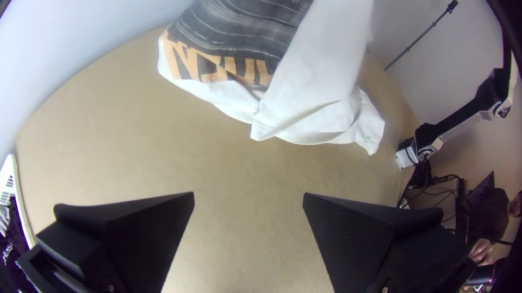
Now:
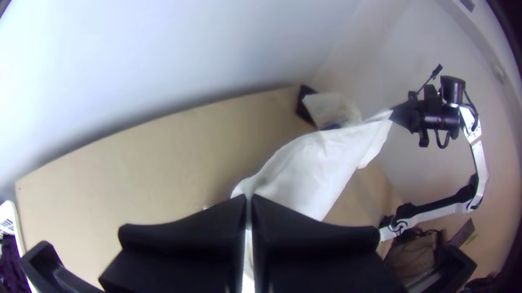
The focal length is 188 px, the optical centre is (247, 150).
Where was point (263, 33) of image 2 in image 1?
out of view
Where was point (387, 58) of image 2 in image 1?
out of view
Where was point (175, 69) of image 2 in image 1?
out of view
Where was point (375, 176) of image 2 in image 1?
[391, 93]
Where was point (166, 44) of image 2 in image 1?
out of view
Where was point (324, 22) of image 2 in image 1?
out of view
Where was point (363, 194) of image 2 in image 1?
[378, 108]
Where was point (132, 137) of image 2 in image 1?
[117, 55]
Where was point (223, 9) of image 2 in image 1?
out of view
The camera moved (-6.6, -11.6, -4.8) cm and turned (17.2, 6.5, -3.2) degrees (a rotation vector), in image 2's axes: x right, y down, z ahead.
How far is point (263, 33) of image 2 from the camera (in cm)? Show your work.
Same point in image 1: out of view, so can't triangulate
Depth: about 56.8 cm
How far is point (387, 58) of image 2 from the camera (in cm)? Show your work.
Same point in image 1: out of view, so can't triangulate
Depth: about 82.0 cm
